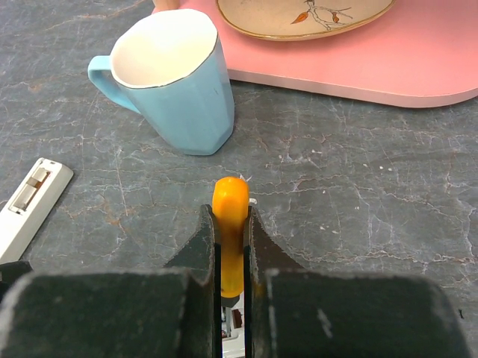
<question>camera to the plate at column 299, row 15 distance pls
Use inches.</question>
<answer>Its depth is about 12.0in.</answer>
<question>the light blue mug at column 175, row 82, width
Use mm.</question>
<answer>Best guess: 108mm.</answer>
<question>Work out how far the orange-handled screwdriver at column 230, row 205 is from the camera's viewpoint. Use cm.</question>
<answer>About 11.9cm from the camera.</answer>
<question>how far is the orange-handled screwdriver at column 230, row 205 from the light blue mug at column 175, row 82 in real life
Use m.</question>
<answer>Roughly 0.110m in a straight line.</answer>
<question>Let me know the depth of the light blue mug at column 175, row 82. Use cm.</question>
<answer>That's 19.1cm.</answer>
